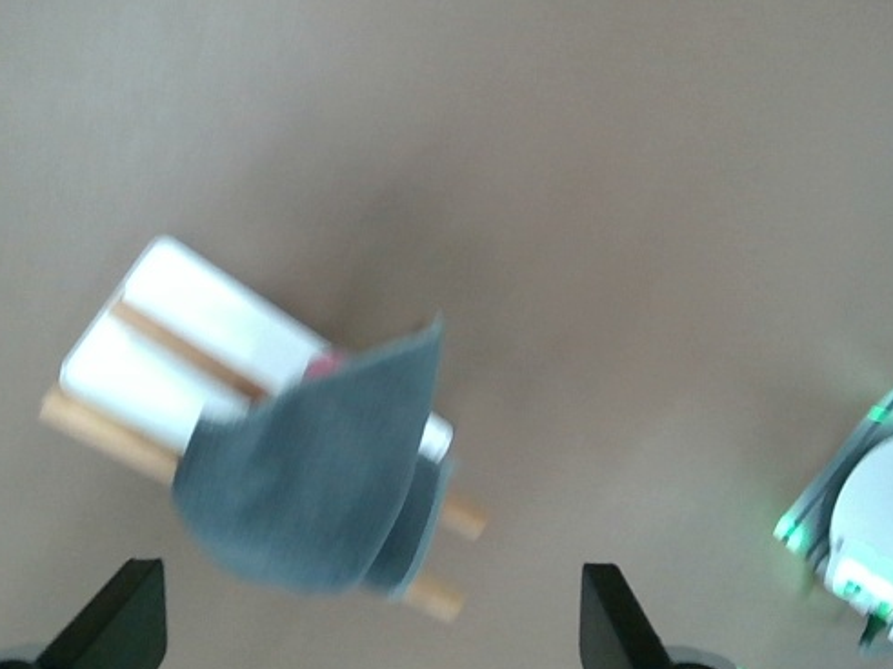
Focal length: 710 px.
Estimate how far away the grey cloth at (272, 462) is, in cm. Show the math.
True span ≈ 10.8 cm
Endpoints: (179, 466), (419, 457)
Span in the image = √((419 - 179)² + (466 - 457)²) = 240 px
Distance = focal length · true span / span in the image = 710 · 10.8 / 240 = 32.0 cm
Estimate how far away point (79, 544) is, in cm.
44.3
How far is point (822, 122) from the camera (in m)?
0.55
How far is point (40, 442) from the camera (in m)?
0.42
